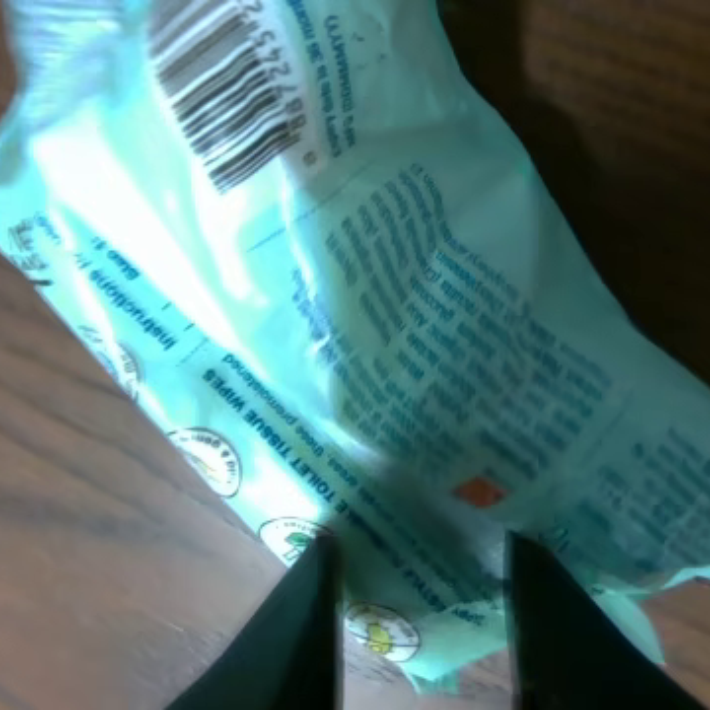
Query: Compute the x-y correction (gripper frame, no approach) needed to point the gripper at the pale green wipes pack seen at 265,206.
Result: left by 1.7 centimeters; up by 5.5 centimeters
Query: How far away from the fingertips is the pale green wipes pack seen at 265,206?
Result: around 5.8 centimeters
